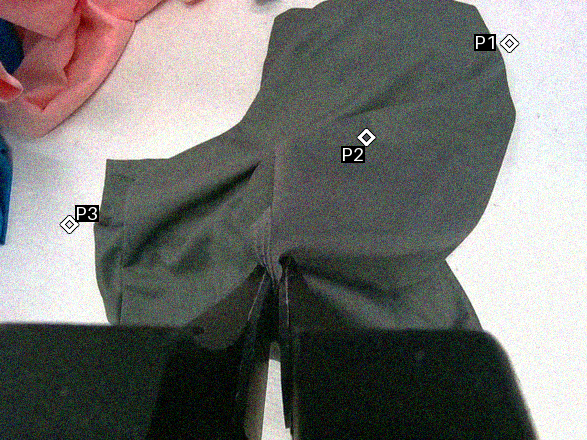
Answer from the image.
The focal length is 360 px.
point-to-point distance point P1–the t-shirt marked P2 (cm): 16.1
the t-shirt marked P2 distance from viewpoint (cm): 26.4
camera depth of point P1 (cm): 30.0
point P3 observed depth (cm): 34.5
